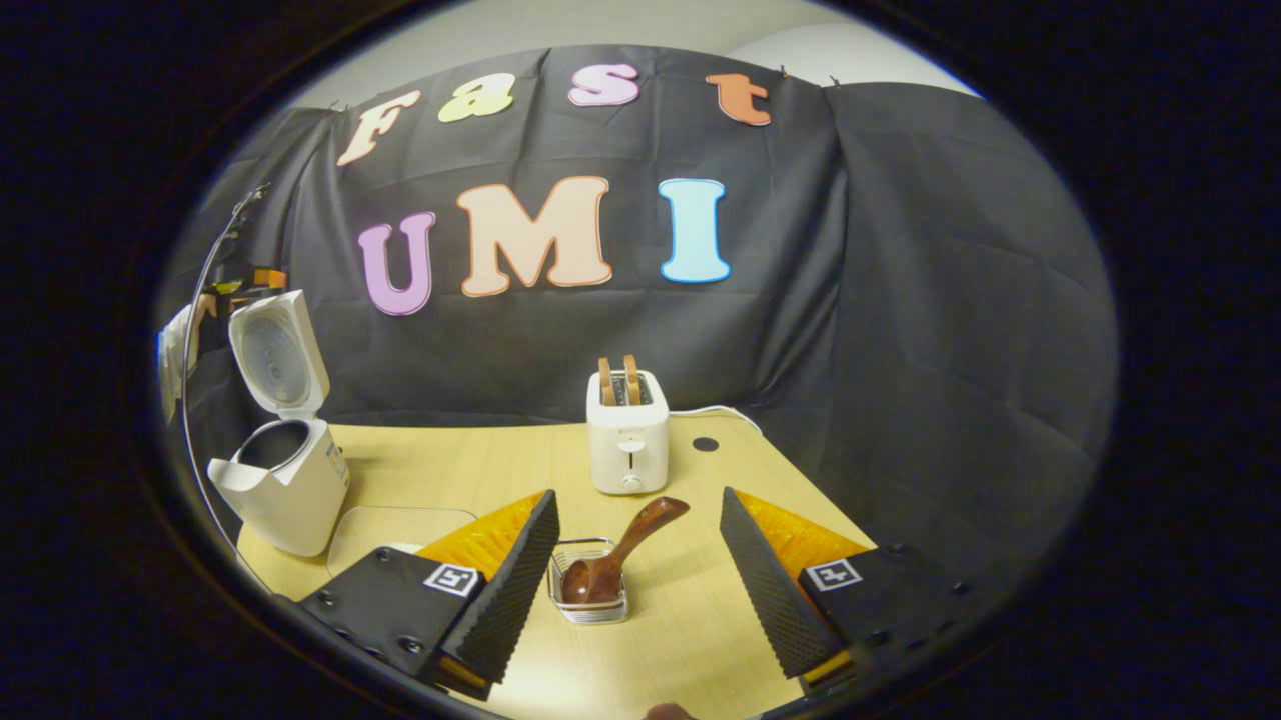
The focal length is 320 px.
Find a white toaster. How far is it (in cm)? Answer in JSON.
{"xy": [624, 423], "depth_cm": 45.8}
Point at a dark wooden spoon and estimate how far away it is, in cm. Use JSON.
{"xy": [593, 576], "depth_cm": 25.8}
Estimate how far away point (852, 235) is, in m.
0.758
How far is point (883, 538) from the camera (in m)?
0.588
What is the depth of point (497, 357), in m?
0.793
